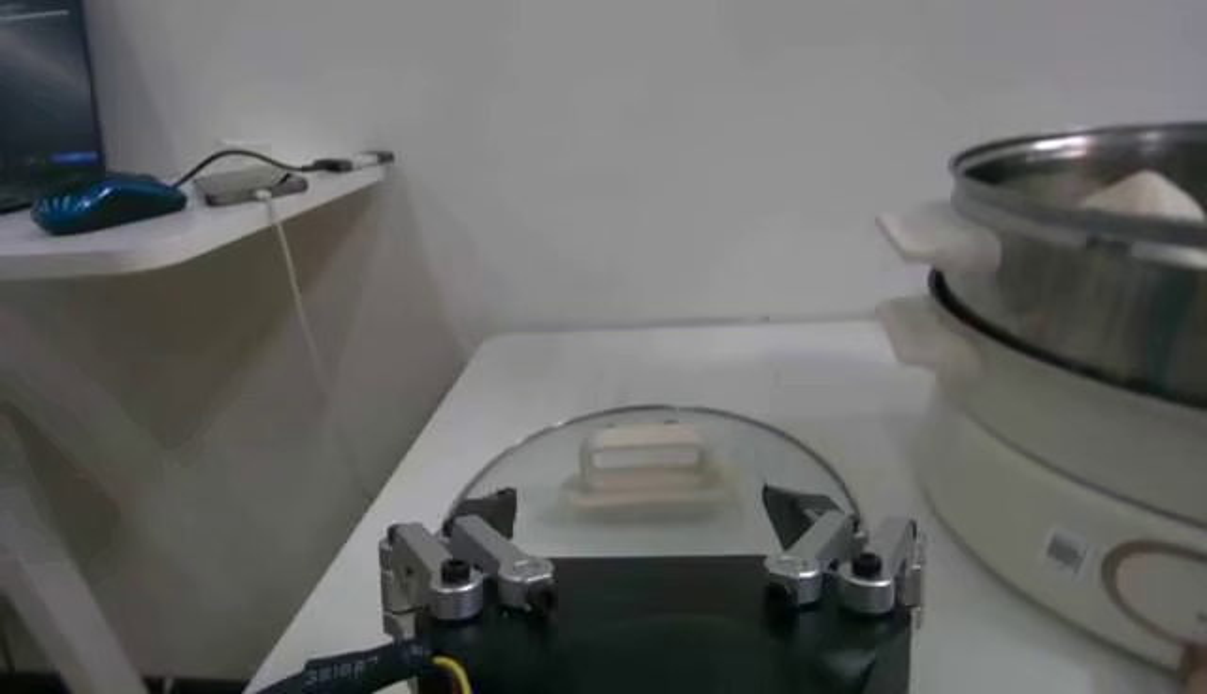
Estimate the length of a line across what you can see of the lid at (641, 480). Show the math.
Actual size ≈ 27.3 cm
Edges: (476, 480), (840, 480)
Size in pixels = 840 - 476 = 364 px
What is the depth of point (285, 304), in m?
0.786
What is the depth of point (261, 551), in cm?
97.3
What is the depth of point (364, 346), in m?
0.795
